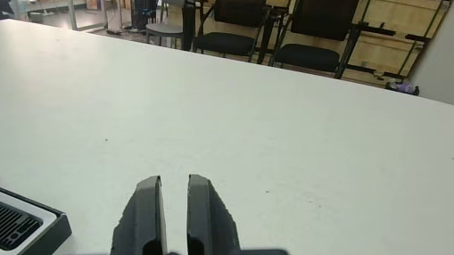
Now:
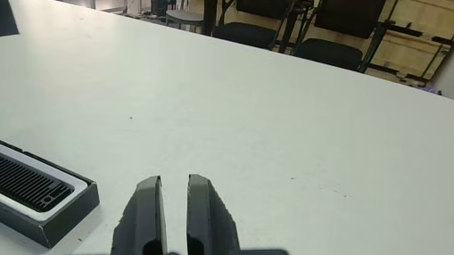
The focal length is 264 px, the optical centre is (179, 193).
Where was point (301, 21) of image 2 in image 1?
[278, 28]
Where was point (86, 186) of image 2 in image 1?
[55, 218]
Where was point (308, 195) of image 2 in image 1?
[284, 208]
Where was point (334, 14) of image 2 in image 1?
[309, 19]
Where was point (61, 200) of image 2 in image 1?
[28, 235]
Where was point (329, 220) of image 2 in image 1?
[305, 233]
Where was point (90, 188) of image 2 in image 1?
[59, 220]
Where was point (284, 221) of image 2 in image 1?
[260, 238]
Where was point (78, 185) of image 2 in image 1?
[47, 217]
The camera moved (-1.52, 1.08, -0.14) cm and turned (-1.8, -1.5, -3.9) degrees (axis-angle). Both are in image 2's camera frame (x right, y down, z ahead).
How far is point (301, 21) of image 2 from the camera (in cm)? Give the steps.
Same point in image 1: (278, 28)
Lens distortion: small
With the camera's turn undone = (278, 28) rotated by (1.8, 1.5, 3.9) degrees = (300, 22)
Disparity in x = 300 − 301 = -1 px, too small to triangulate
Depth by eye ≈ 225.0 cm
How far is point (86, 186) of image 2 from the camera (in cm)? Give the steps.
Same point in image 1: (55, 218)
Lens distortion: small
With the camera's turn undone = (55, 218) rotated by (1.8, 1.5, 3.9) degrees = (62, 201)
Disparity in x = 62 − 86 = -24 px
Pixels from centre = 62 − 179 = -117 px
Depth = (focal length × move right − pixels from centre × move ahead) / disparity = (264 × (-1.52) − (-117) × (-0.14)) / (-24) = (-401.28 − 16.38) / (-24) = -417.66 / (-24) = 17.4 cm
